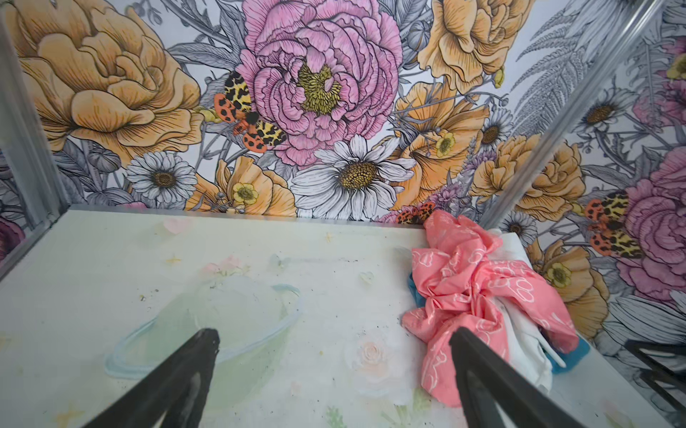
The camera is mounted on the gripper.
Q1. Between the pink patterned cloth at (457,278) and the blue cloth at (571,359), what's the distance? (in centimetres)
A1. About 31.4 centimeters

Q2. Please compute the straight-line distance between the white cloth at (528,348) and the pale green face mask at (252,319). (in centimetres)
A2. About 44.0 centimeters

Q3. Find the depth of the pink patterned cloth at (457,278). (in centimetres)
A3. About 43.5 centimeters

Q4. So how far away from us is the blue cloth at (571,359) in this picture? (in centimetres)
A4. About 48.8 centimeters

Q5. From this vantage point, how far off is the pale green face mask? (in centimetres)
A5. About 39.4 centimeters

